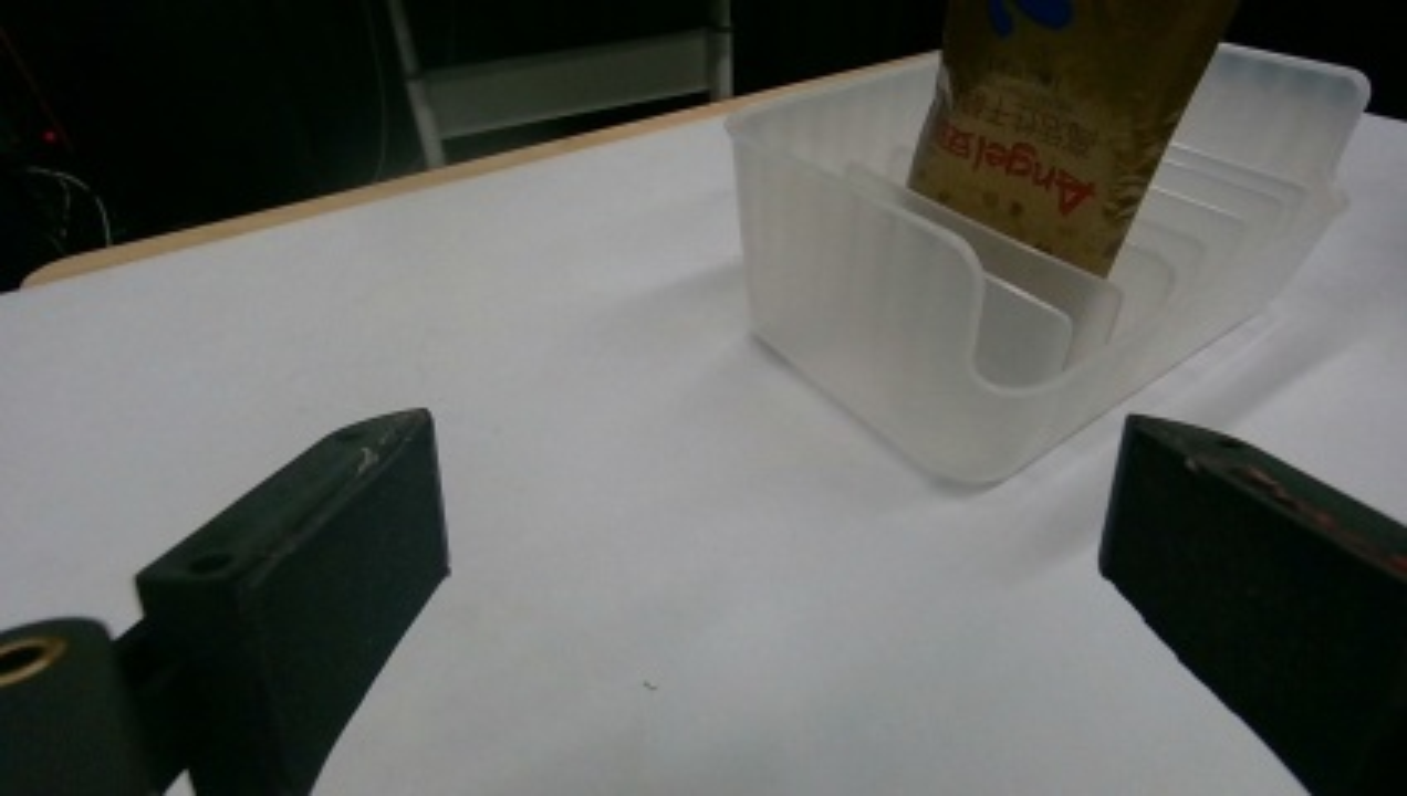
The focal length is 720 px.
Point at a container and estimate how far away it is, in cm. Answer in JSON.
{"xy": [900, 343], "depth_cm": 22.8}
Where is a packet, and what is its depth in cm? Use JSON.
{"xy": [1073, 74], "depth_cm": 21.8}
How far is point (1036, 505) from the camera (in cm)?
24.0
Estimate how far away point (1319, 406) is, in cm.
27.5
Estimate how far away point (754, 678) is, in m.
0.20
